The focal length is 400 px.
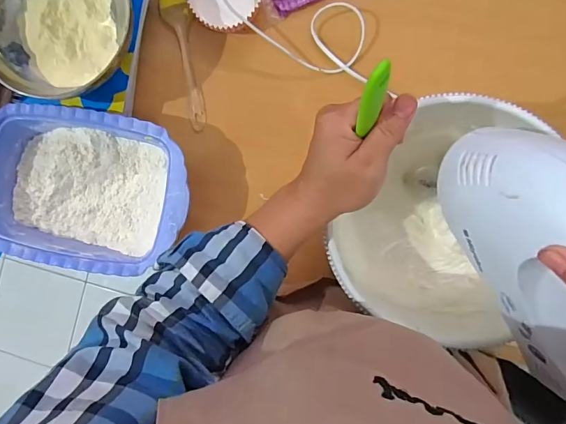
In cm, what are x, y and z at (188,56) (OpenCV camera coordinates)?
(-12.2, -19.9, 49.4)

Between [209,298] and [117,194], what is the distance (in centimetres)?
25.1

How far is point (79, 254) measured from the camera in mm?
441

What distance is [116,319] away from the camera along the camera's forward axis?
0.962 feet

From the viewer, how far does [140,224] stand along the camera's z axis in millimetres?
471

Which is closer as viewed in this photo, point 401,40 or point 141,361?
point 141,361

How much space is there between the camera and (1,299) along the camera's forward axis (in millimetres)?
1291

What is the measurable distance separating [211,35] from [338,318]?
37.5cm

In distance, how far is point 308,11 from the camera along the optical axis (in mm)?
489

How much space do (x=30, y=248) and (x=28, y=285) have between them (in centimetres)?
115.5

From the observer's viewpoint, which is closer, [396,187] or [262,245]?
[262,245]

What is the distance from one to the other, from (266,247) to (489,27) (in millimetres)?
415

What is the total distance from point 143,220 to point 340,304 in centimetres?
24.9

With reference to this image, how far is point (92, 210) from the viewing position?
18.88 inches

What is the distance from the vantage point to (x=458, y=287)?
447 mm

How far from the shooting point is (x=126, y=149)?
0.467m

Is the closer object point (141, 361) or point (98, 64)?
point (141, 361)

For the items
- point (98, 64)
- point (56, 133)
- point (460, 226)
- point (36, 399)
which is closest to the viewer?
point (36, 399)

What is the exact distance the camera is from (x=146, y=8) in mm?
460

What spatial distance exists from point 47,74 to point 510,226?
0.471 m

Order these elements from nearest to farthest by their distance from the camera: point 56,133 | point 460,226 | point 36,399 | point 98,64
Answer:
1. point 36,399
2. point 460,226
3. point 98,64
4. point 56,133

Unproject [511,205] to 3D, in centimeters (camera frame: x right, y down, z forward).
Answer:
(13.5, -0.5, 25.9)

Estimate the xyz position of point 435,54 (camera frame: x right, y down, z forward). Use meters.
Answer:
(0.185, -0.195, 0.512)
